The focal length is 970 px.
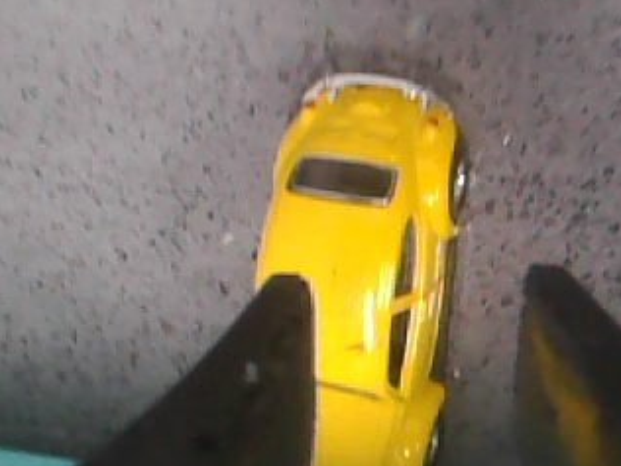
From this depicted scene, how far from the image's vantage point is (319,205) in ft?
0.729

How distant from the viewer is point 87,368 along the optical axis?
297 mm

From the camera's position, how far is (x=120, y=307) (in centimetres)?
28.9

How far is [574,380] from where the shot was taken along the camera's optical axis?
3.39 inches

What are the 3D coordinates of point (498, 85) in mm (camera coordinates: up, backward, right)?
(36, -234, 46)

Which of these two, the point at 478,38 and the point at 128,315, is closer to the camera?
the point at 478,38

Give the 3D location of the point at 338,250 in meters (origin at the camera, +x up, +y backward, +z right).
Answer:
(-0.004, -0.220, 0.006)

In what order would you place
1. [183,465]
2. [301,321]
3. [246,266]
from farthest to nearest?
[246,266], [301,321], [183,465]

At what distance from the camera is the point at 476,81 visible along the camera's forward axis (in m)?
0.236

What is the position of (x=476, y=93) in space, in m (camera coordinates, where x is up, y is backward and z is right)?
(0.034, -0.236, 0.041)

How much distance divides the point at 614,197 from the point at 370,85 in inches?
2.57

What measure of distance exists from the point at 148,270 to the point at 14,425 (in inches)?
2.69

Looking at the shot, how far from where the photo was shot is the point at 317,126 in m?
0.233

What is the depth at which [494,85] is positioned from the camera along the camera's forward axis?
234mm

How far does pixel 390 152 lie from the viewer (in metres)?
0.222

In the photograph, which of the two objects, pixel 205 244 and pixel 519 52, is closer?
pixel 519 52

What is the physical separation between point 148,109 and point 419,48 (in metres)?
0.081

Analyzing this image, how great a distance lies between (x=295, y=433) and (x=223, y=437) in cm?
2.3

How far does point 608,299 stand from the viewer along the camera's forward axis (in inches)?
9.20

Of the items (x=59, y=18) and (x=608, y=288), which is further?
(x=59, y=18)

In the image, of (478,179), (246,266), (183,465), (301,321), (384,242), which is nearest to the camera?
(183,465)

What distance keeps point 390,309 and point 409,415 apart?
0.033 m
